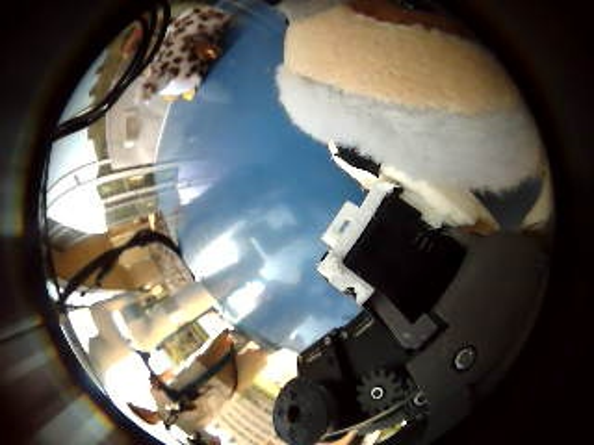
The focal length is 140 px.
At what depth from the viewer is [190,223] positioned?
21.2 cm

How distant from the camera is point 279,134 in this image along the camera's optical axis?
8.4 centimetres

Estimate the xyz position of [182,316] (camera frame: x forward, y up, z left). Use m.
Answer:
(0.275, -0.275, 0.319)

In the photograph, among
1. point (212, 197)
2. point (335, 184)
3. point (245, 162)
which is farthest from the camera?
point (212, 197)

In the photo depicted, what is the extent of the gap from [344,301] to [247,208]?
109 mm

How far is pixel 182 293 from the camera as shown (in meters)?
0.31

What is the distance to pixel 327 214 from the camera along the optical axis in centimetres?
8.4

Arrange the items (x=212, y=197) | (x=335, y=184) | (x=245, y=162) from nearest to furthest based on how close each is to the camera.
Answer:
1. (x=335, y=184)
2. (x=245, y=162)
3. (x=212, y=197)

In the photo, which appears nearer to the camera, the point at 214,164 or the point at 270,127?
the point at 270,127

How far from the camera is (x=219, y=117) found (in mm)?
107

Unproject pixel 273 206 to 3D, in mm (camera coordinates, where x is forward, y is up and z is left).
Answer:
(103, 9, 16)

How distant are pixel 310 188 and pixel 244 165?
61 mm

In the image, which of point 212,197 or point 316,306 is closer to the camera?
point 316,306

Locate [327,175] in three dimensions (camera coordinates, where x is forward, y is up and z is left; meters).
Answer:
(0.077, 0.025, -0.018)

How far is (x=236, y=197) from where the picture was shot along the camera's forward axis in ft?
0.40

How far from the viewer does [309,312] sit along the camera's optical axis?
0.12 metres

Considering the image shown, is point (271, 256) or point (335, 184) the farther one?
point (271, 256)

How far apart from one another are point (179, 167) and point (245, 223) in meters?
0.19

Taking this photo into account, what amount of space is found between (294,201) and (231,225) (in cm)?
8.4

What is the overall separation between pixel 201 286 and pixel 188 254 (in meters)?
0.14

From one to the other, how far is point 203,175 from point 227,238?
0.265ft

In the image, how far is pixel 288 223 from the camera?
3.97 inches

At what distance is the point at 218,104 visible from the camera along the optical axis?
0.10 m
